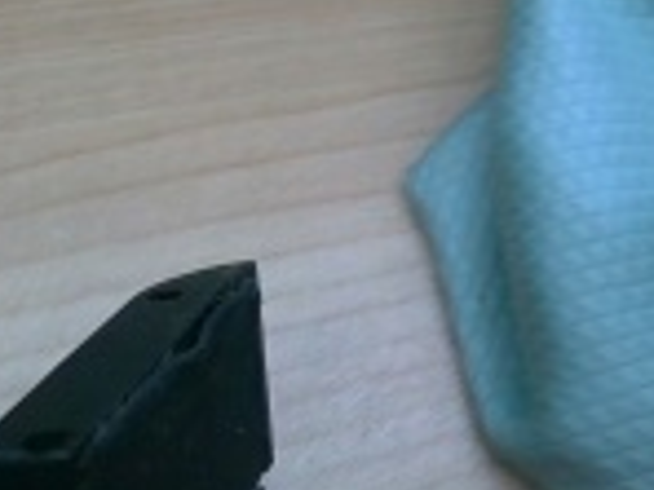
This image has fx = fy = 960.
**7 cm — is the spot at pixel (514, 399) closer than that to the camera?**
nope

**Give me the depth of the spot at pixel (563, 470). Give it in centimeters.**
11.5 cm

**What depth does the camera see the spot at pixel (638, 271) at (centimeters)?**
11.8 cm

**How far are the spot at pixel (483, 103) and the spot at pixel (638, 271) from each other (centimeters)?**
4.2 cm

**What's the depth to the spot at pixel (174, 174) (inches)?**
5.9 in

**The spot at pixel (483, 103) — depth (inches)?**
5.8 in

